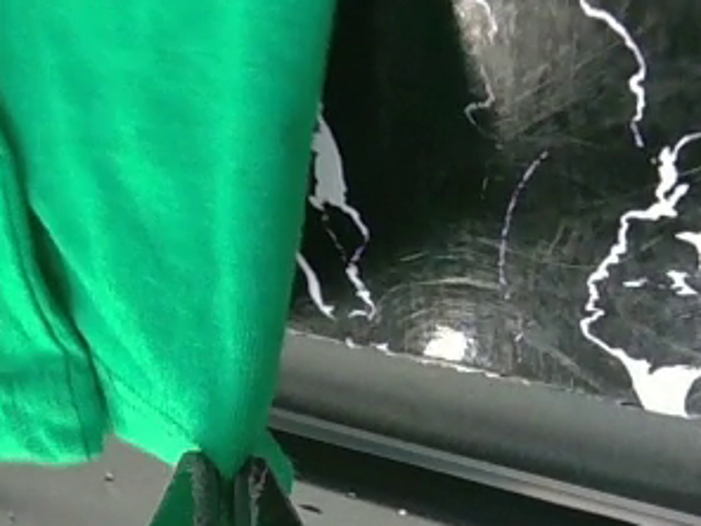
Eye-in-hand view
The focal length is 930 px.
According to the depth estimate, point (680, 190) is 14.3 centimetres from the camera.
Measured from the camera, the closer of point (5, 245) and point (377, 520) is point (5, 245).
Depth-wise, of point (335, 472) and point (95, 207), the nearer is point (95, 207).
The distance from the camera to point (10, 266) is 16.0 centimetres.
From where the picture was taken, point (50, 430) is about 16.6 centimetres away.
